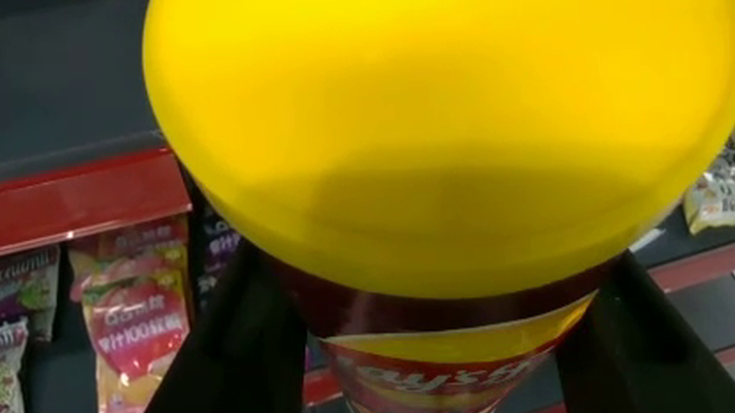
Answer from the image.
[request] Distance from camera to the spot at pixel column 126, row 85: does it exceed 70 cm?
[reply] No.
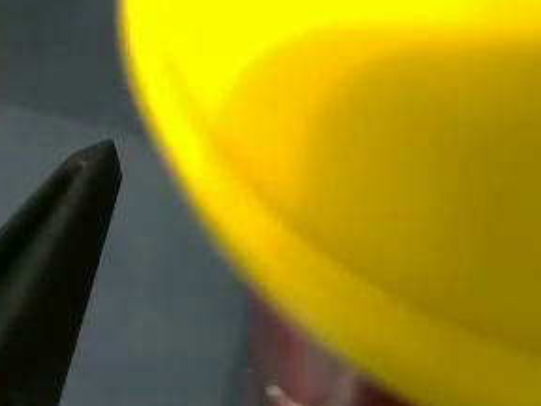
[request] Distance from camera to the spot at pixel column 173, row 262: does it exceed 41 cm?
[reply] No.
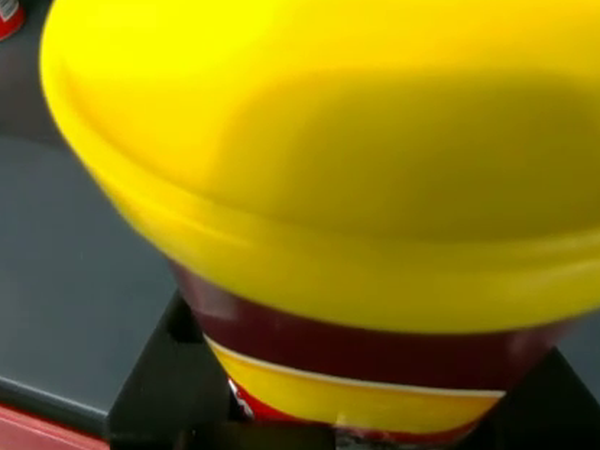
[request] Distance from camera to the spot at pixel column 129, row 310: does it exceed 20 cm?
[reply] Yes.
